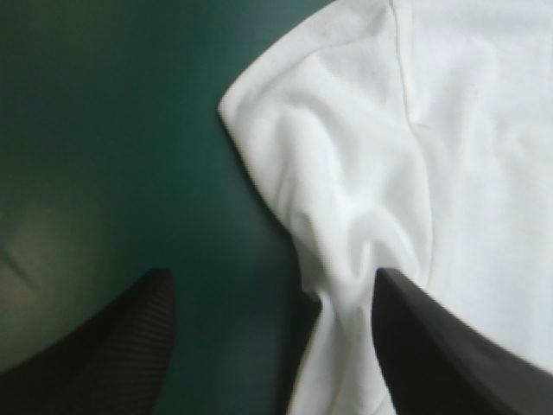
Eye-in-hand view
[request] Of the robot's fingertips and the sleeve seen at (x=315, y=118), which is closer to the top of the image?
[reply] The sleeve seen at (x=315, y=118)
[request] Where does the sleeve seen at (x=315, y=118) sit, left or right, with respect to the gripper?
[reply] Right
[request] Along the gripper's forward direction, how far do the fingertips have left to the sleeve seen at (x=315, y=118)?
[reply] 87 mm
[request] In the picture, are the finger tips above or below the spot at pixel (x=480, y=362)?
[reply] Above
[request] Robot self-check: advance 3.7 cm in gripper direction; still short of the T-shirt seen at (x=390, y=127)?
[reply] Yep
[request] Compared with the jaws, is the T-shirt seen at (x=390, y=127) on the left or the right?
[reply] Right
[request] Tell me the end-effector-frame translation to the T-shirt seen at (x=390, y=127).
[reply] Right by 53 mm; up by 28 mm; forward by 91 mm
